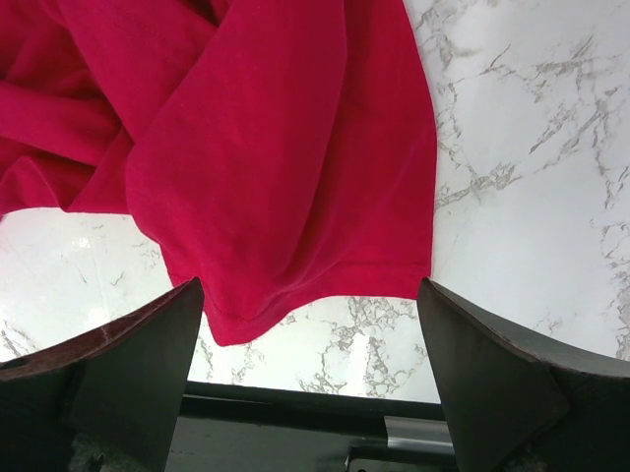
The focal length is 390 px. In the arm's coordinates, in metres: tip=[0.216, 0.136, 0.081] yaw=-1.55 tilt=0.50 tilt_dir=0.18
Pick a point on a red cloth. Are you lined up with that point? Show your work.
Red cloth: pixel (263, 142)
Where the gripper would land: (314, 258)
Offset right in the image ≈ -0.021 m
Offset up in the image ≈ 0.052 m
Image right, in the arm's axes = (cos(yaw), sin(yaw)) = (cos(-1.55), sin(-1.55)) = (0.021, -1.000)
Image up, in the arm's axes = (-sin(yaw), cos(yaw)) = (1.000, 0.021)
Move = offset right × image right + offset up × image up = -0.021 × (0.021, -1.000) + 0.052 × (1.000, 0.021) = (0.052, 0.022) m
New position = tip + move = (0.216, 0.136) + (0.052, 0.022) = (0.268, 0.158) m
Distance to move = √(0.052² + 0.022²) = 0.056 m
Lined up (within 0.02 m)? 0.056 ≥ 0.02, so no
